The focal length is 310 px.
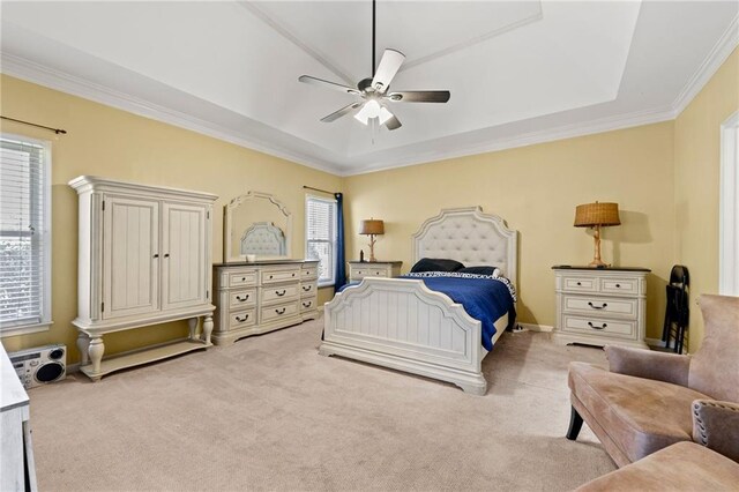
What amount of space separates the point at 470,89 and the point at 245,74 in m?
2.58

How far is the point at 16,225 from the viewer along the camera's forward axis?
262cm

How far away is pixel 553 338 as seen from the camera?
369 cm

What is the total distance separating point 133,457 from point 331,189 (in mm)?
4753

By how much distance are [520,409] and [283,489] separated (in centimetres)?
161

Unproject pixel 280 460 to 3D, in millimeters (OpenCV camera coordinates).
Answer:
(-475, 1137, 1667)

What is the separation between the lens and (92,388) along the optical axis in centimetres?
250

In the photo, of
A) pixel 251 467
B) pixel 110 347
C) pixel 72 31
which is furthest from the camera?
pixel 110 347

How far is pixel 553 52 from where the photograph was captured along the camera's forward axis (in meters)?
3.16

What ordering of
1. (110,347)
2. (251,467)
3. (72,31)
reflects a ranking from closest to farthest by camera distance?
(251,467) → (72,31) → (110,347)

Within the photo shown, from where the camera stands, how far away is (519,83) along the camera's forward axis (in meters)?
3.56

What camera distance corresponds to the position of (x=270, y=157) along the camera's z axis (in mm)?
4695

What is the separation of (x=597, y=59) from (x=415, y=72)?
1.81 metres

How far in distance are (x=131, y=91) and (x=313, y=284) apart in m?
3.14

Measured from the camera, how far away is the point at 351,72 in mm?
3689

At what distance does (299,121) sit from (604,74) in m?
3.47

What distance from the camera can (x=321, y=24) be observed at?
2996 millimetres

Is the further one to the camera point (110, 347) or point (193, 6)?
point (110, 347)

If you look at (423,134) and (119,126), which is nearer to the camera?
(119,126)

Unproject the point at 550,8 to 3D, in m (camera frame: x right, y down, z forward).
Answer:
(1.55, -2.04, 2.70)

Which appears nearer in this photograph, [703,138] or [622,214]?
[703,138]

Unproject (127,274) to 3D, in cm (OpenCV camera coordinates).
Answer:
(-221, 26, 287)

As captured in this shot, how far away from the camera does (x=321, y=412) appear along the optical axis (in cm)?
213
